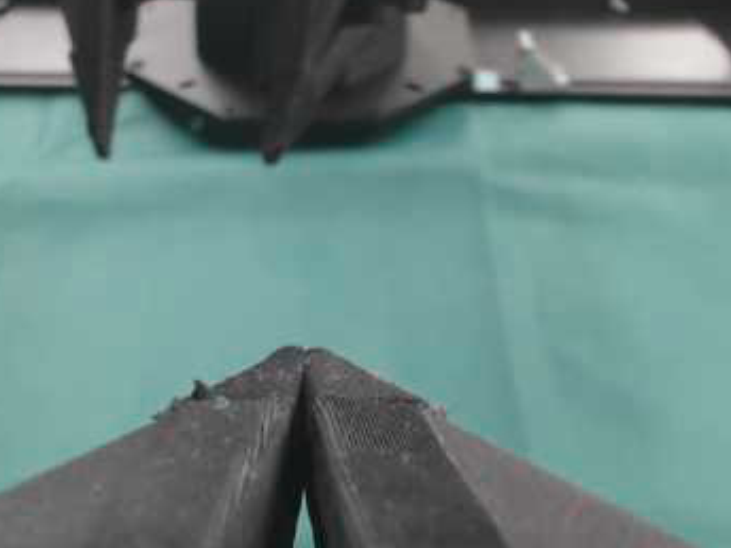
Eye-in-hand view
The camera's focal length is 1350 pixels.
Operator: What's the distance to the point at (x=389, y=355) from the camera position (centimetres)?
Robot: 52.8 cm
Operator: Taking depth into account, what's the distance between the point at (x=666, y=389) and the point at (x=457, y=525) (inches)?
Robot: 18.5 in
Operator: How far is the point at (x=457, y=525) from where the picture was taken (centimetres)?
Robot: 7.2 cm
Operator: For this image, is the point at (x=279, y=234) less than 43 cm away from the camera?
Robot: no
